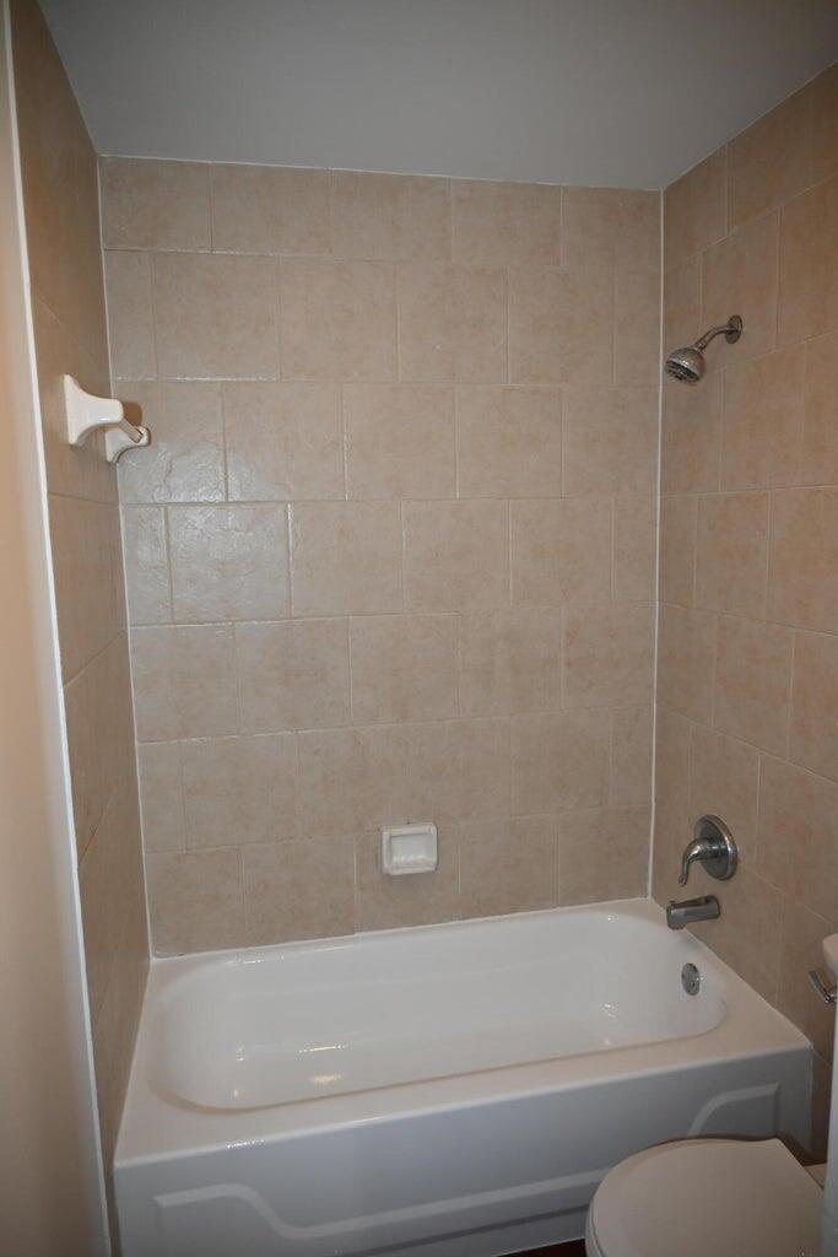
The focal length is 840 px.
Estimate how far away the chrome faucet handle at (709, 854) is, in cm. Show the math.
Edges: (714, 815), (714, 880)
True span ≈ 17.1 cm
Apparent span = 880 − 815 = 65 px
Distance = focal length × true span / apparent span = 840 × 17.1 / 65 = 221.0 cm
